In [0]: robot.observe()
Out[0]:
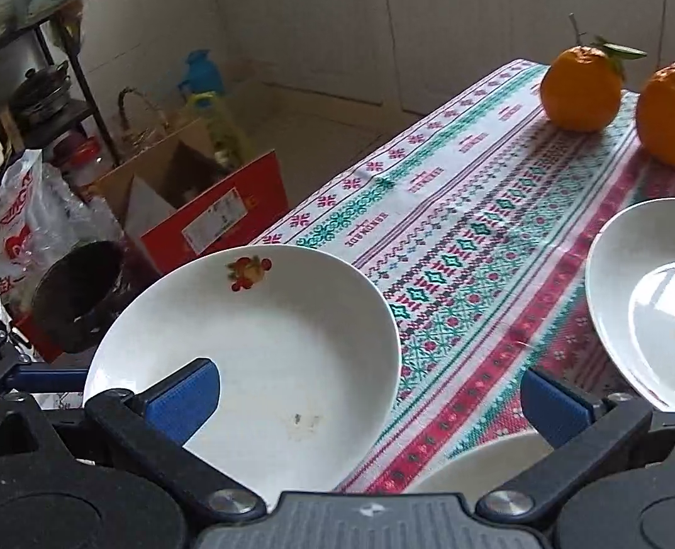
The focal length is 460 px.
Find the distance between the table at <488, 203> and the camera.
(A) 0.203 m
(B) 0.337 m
B
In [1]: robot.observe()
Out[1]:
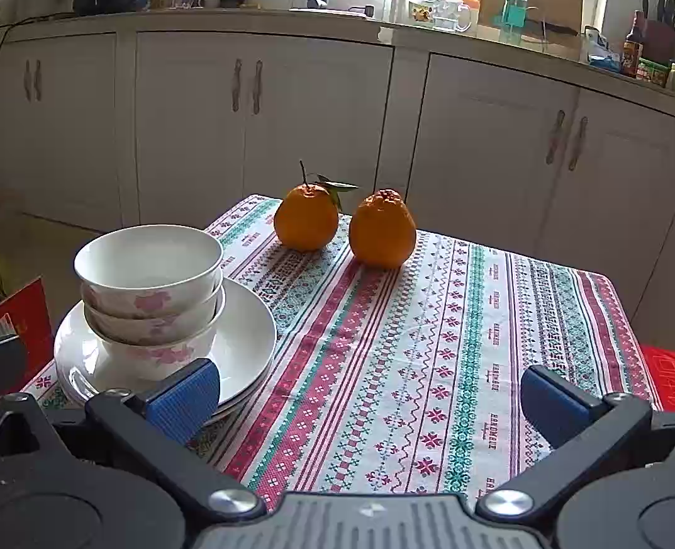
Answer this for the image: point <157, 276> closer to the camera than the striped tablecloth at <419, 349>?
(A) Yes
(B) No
A
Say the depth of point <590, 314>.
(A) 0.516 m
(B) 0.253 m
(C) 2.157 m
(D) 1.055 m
A
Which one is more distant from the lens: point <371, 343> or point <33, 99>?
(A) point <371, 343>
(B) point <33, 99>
B
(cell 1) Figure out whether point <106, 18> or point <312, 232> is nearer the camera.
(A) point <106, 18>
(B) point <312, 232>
B
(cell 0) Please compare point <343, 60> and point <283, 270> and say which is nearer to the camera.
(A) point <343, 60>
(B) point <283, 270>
B
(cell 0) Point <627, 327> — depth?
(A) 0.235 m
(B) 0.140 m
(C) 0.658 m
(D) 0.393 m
A
